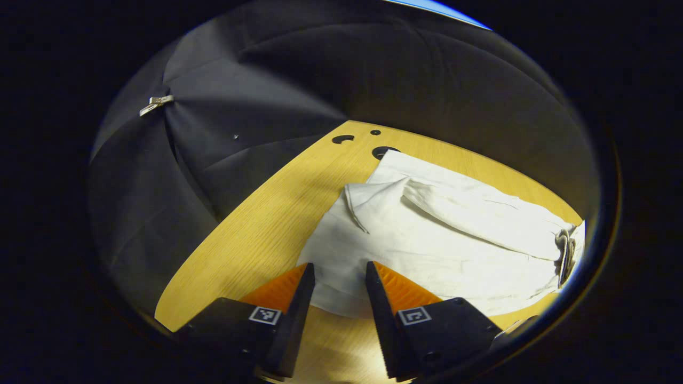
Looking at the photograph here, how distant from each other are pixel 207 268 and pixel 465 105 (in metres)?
0.482

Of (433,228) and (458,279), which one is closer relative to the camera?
(458,279)

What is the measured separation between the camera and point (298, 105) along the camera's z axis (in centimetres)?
35.6

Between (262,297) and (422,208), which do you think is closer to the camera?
(262,297)

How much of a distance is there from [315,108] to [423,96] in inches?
10.07

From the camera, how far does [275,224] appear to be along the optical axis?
0.185 metres

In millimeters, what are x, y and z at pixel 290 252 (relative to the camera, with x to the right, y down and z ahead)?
(-52, 65, 159)

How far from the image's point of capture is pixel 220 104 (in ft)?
0.972

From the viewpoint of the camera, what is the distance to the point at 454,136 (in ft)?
0.935

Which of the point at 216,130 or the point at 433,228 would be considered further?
the point at 216,130

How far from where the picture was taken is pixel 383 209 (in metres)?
0.173

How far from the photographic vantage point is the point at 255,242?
0.547ft

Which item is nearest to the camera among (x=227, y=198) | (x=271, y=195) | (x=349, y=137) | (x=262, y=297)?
(x=262, y=297)

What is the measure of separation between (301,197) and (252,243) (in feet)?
0.299

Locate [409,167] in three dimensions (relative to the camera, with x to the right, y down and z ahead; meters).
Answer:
(0.103, -0.049, 0.239)

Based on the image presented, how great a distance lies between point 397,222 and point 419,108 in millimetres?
269

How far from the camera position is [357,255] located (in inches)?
5.87

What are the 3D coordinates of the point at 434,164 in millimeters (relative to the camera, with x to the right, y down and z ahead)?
(163, -63, 261)

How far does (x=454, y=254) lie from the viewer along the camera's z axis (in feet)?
0.445

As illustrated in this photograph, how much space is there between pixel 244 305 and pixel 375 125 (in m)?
0.438

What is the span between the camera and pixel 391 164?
0.245m

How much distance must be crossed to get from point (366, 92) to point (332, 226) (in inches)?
12.11

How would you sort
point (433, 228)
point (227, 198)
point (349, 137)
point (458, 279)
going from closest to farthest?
point (458, 279) < point (433, 228) < point (349, 137) < point (227, 198)
